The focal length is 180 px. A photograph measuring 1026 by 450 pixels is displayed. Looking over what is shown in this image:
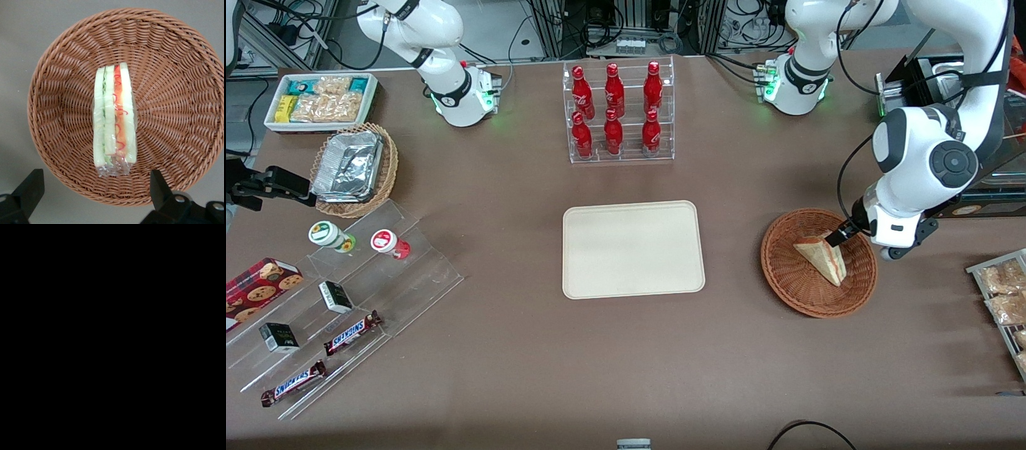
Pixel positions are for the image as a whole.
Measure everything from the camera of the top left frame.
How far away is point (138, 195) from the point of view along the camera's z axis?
0.955ft

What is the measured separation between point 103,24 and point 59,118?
0.538 feet

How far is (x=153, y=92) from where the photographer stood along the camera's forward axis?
28.8 cm

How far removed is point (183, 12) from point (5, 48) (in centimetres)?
29.4

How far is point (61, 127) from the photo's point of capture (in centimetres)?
31.3

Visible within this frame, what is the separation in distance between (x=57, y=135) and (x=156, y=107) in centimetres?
17.1

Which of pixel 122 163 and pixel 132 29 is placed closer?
pixel 122 163

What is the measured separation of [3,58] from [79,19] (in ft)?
0.474

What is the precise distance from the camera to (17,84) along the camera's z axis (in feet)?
1.033

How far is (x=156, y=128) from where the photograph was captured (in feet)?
1.000

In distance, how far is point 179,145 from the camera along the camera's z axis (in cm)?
30.6

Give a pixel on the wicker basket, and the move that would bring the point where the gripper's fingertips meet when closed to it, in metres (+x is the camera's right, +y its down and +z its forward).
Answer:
[185,70], offset (0.126, -0.119, 0.118)

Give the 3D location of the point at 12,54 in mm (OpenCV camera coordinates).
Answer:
(-167, -96, 305)

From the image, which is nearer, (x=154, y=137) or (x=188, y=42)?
(x=188, y=42)

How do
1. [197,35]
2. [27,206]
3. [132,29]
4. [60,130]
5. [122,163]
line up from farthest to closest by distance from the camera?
[60,130], [132,29], [197,35], [122,163], [27,206]

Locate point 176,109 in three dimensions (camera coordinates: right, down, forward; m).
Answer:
(0.105, -0.003, 0.295)

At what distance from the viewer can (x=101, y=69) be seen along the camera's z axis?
10.67 inches

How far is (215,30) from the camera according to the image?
0.932ft

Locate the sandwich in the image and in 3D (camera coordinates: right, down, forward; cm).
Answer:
(115, 121), at (0.4, 1.2, 21.7)
